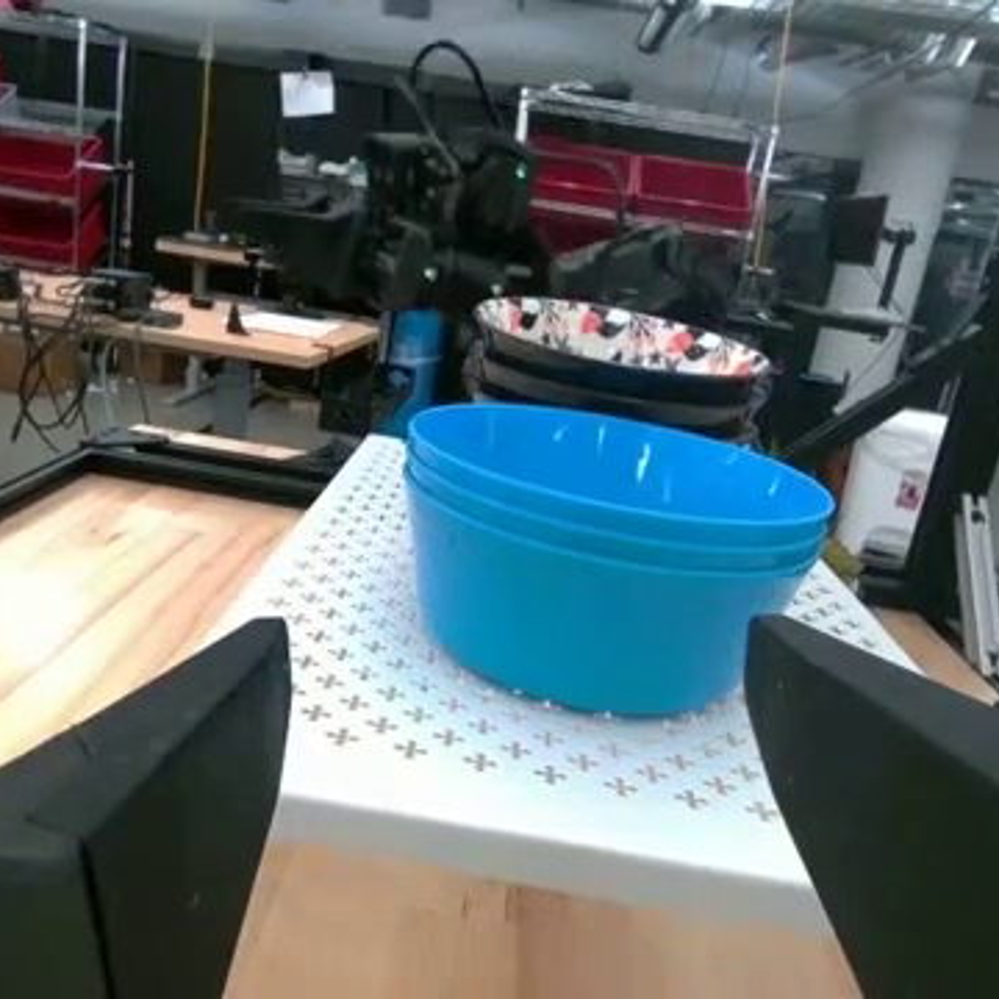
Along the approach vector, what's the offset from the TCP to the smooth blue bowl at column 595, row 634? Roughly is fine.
Around 10 cm
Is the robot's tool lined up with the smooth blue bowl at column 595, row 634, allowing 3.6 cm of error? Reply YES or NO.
NO
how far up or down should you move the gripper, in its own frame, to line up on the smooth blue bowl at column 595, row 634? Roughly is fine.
Down by 5 cm
